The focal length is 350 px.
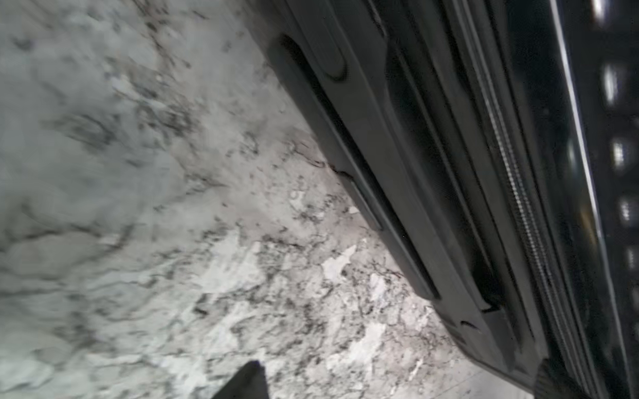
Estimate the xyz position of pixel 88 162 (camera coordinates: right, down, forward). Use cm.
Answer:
(-7.7, -1.3, 13.9)

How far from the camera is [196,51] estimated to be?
0.154 meters

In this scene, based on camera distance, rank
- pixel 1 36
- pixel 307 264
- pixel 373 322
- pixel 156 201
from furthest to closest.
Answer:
pixel 373 322, pixel 307 264, pixel 156 201, pixel 1 36

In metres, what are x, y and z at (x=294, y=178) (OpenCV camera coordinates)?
(-0.010, -0.010, 0.184)

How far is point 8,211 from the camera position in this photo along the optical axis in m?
0.130

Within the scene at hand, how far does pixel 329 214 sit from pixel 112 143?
0.101m

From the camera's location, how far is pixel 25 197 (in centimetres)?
13.1

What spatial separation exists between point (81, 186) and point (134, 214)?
18 mm

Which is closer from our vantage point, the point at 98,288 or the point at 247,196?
the point at 98,288

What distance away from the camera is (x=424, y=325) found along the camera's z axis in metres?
0.255

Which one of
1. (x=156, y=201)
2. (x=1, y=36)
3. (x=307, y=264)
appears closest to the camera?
(x=1, y=36)

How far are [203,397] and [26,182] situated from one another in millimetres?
102

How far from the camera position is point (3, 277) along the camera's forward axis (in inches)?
5.14

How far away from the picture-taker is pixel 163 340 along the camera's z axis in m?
0.157

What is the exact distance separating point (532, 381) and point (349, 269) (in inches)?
4.46

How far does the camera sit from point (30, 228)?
13.2cm

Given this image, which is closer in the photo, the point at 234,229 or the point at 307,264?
the point at 234,229

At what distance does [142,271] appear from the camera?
0.151m

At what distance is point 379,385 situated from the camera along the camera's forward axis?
230 millimetres

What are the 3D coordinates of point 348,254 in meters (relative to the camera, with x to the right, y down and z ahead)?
(0.020, 0.031, 0.209)

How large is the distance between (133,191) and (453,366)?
0.265m

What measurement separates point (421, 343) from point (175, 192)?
0.198 meters

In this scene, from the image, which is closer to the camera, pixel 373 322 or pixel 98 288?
pixel 98 288
